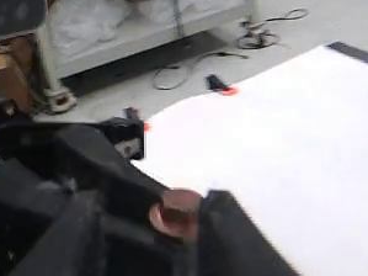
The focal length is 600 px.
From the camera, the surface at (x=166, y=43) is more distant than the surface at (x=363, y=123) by 215.6 cm.
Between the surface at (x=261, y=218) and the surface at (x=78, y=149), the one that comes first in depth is the surface at (x=78, y=149).
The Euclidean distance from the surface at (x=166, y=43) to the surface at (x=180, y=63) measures 24.3 cm.
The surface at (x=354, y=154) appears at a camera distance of 63.6 cm.
